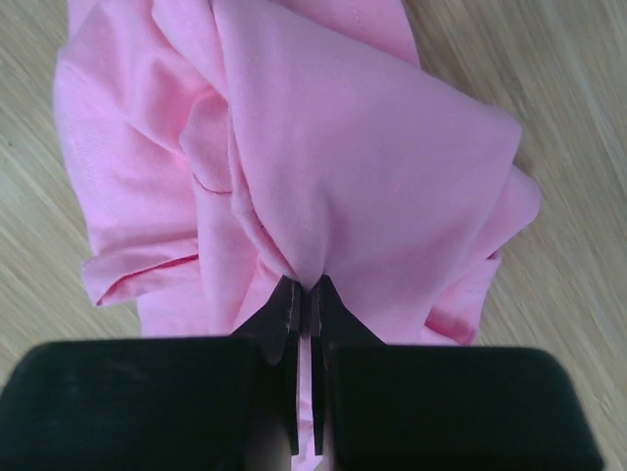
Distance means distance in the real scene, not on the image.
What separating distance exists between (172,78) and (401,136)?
79 mm

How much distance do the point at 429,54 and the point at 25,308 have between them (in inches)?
10.99

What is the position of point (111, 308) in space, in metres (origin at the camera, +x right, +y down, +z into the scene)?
(-0.126, 0.045, 0.235)

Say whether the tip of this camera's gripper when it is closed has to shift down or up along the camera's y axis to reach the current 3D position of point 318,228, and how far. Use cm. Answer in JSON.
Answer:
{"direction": "up", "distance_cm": 2.0}

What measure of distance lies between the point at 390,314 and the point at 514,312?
0.08 metres

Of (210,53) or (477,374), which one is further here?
(210,53)

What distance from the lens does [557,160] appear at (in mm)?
163

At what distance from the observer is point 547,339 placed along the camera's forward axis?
197 millimetres

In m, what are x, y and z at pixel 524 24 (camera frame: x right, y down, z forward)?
(0.080, -0.081, 0.145)

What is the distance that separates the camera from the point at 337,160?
0.415ft

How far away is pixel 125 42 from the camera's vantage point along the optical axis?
12.5 centimetres

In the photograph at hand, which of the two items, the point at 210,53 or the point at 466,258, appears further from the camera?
the point at 466,258

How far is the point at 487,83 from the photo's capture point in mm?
155

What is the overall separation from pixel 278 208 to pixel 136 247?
0.232 feet

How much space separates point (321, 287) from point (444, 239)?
0.182ft

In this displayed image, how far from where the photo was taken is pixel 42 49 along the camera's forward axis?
178 millimetres

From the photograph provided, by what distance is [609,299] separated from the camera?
0.602 feet

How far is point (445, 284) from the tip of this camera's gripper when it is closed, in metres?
0.06

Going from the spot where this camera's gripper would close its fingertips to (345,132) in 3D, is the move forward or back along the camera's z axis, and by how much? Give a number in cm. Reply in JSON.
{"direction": "back", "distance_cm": 2.5}

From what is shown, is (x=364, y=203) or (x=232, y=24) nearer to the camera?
(x=232, y=24)

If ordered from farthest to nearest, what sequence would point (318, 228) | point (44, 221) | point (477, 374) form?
point (44, 221) > point (318, 228) > point (477, 374)

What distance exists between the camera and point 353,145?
0.13 metres

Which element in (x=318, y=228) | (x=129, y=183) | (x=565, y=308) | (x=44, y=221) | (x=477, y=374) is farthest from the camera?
(x=44, y=221)

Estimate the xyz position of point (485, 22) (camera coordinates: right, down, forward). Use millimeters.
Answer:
(66, -82, 147)

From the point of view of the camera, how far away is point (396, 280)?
0.15 m

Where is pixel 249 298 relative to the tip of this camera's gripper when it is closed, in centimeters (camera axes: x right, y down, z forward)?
(-2.5, 0.9, 1.3)

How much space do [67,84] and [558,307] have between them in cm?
23.4
